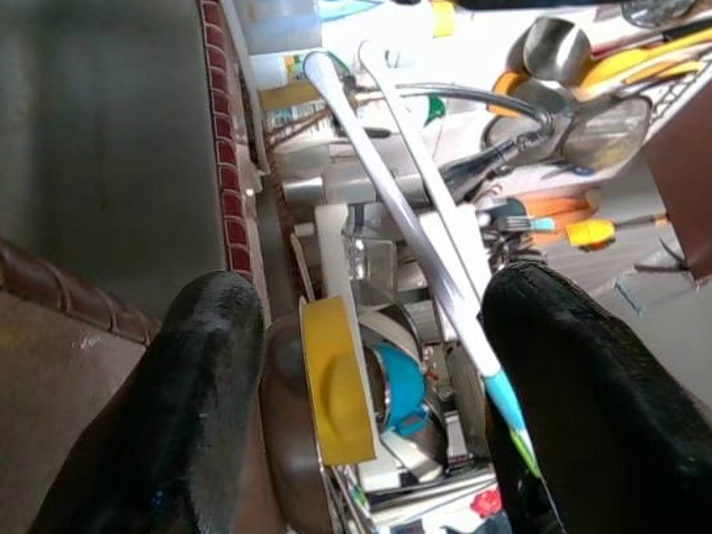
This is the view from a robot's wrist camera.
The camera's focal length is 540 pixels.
What distance separates point (198, 58) from the camera? Reply in plain English.
As far as I can tell, point (198, 58) is 38.5 cm from the camera.
Find the depth of point (128, 63). Reply in plain English.
The range from the camera to point (128, 63) is 37.8 cm.
How distant is point (313, 334) from point (215, 195)? Reply in plain English.
Point (215, 195) and point (313, 334) sit about 12.0 cm from each other.
distance from camera to point (215, 195)? Reply in plain English.
From the lens, point (215, 195) is about 35.7 cm away.
what's the real distance point (339, 428) to point (546, 238)
Reply in plain English.
The actual distance between point (339, 428) and point (546, 238) is close to 67.0 cm.
For this image, determine the depth of point (313, 334). Reply in plain English.
The estimated depth of point (313, 334) from the camera is 31.7 cm.
Camera-to-point (339, 428) range? Reply in plain English.
The camera's distance to point (339, 428) comes out to 28.5 cm.
